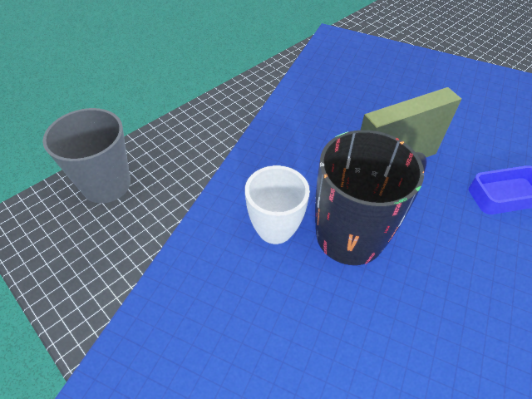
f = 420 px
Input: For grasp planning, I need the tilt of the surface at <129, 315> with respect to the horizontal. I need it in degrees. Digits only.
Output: 0
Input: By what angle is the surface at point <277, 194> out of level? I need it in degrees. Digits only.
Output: 79
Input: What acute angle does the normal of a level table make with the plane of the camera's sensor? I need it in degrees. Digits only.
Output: 52
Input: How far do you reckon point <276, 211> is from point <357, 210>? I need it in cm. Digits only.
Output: 12.2
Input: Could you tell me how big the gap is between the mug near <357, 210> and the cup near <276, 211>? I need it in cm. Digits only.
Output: 0.6
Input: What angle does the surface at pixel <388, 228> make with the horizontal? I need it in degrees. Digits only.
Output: 87
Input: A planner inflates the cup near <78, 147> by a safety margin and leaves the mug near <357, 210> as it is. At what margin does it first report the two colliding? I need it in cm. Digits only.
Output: 18.8
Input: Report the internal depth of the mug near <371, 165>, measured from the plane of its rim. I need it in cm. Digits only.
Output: 9.6
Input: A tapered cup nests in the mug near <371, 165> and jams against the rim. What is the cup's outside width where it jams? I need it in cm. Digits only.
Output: 7.7
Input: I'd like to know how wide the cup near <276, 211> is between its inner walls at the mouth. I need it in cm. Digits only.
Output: 5.0
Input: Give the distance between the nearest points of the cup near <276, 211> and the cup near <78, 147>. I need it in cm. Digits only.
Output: 12.8
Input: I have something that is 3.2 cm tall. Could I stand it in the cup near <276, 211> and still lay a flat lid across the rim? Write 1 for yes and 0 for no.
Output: 1
